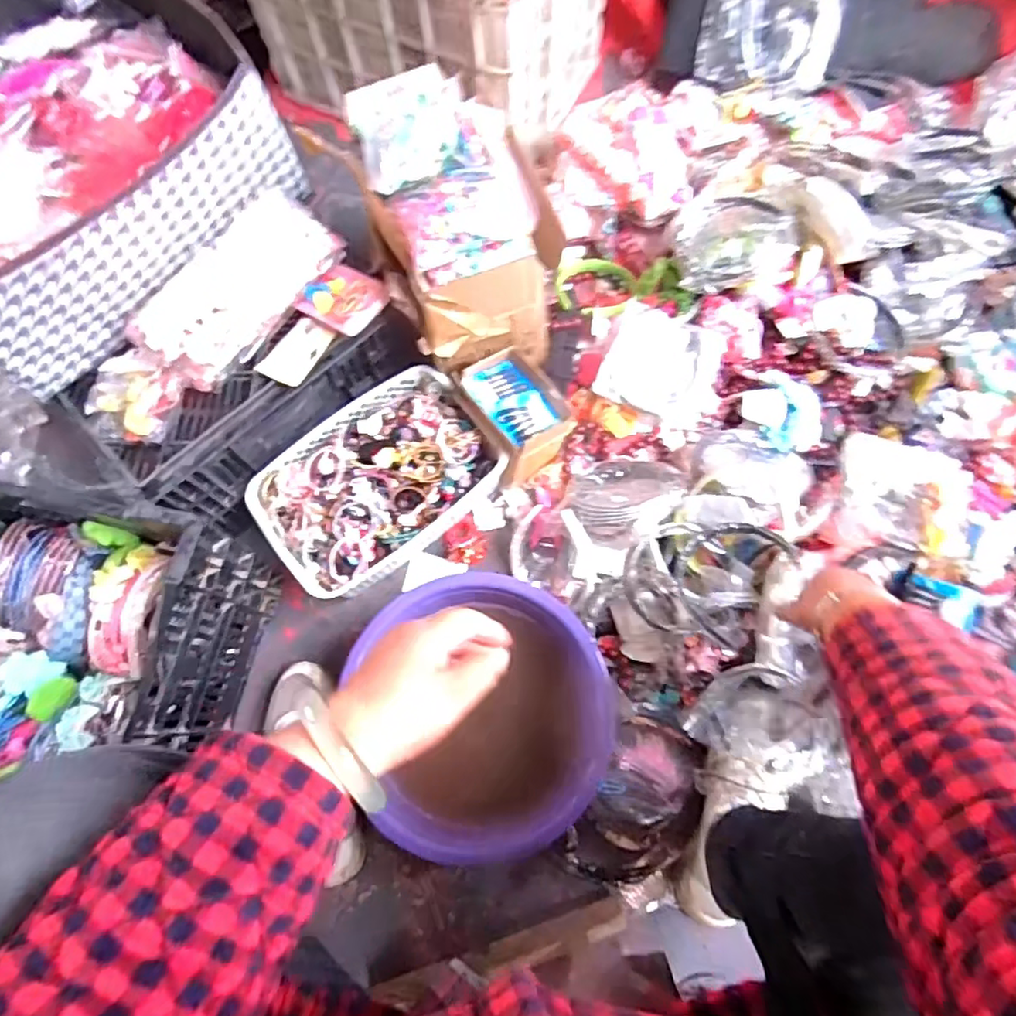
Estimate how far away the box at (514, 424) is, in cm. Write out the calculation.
Edge pixels: (487, 357), (538, 474)
True size ≈ 16.8 cm
Size in pixels = √((538 - 487)² + (474 - 357)²) = 128 px
Focal length ≈ 610 px
Depth = focal length × true size / size in pixels = 610 × 16.8 / 128 = 80.1 cm
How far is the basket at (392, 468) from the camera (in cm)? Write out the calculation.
Edge pixels: (274, 554), (469, 407)
True size ≈ 31.6 cm
Size in pixels = √((469 - 274)² + (554 - 407)²) = 244 px
Depth = focal length × true size / size in pixels = 610 × 31.6 / 244 = 79.0 cm
